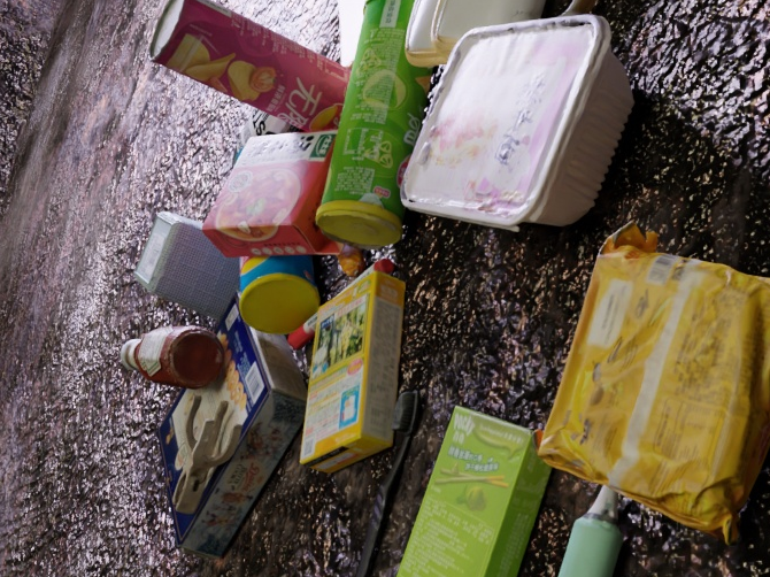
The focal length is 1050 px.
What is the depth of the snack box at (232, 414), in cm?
97.7
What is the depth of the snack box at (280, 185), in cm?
91.9
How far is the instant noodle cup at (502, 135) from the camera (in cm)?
69.3
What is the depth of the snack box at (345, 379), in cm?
81.4
